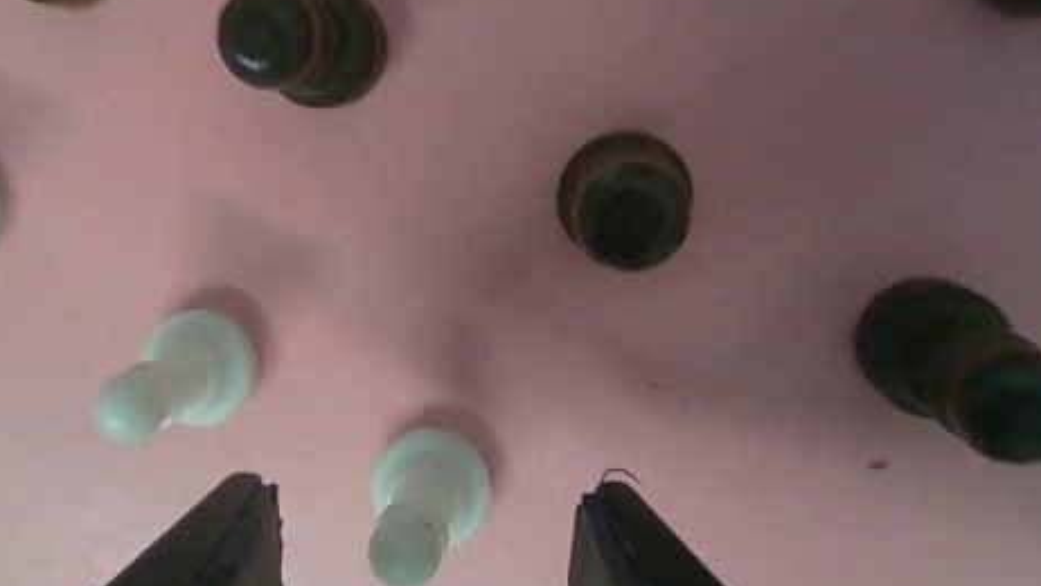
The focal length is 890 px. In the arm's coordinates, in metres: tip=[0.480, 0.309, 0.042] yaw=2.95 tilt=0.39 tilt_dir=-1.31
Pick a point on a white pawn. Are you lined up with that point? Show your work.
White pawn: at (431, 476)
Where the gripper would land: (452, 486)
Error right in the image ≈ -0.004 m
Error up in the image ≈ -0.002 m
Image right, in the arm's axes = (cos(yaw), sin(yaw)) = (cos(2.95), sin(2.95)) = (-0.982, 0.190)
Image up, in the arm's axes = (-sin(yaw), cos(yaw)) = (-0.190, -0.982)
Move = error right * image right + error up * image up = -0.004 * (-0.982, 0.190) + (-0.002) * (-0.190, -0.982) = (0.004, 0.001) m
Target = tip + move = (0.480, 0.309) + (0.004, 0.001) = (0.484, 0.310) m
Distance to move = sqrt(0.004^2 + 0.001^2) = 0.004 m
Lined up (within 0.02 m)? 0.004 < 0.02, so yes
